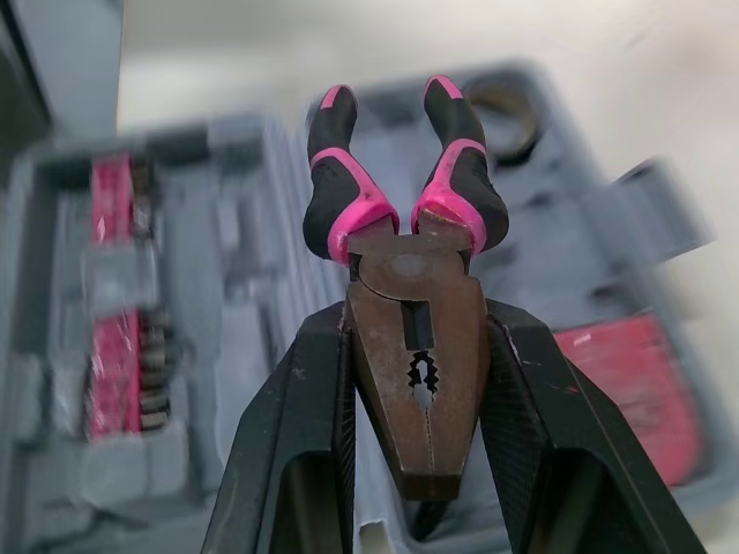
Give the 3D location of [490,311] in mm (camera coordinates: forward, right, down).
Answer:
(84, 22, 6)

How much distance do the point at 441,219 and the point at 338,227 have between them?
0.92 inches

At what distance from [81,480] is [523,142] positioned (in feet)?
0.74

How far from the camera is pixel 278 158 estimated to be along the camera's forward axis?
208 millimetres

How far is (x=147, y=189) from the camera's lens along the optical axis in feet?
0.66

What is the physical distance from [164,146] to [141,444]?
0.13 m

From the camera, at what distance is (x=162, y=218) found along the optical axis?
203 mm

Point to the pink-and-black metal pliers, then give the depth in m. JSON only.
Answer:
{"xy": [348, 191], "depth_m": 0.106}

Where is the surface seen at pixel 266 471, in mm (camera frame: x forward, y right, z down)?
(56, -13, 24)

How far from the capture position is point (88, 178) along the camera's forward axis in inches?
8.36

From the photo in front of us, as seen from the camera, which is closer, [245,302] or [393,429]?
[393,429]

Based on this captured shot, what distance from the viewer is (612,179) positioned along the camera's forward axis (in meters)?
0.21

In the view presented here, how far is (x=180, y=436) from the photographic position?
157 millimetres

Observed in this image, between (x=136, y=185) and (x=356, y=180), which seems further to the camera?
(x=136, y=185)

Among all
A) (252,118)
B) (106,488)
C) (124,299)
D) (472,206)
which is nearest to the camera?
(472,206)

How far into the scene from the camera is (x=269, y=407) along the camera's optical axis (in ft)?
0.21

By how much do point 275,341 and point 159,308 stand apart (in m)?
0.05

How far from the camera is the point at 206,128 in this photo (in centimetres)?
20.9
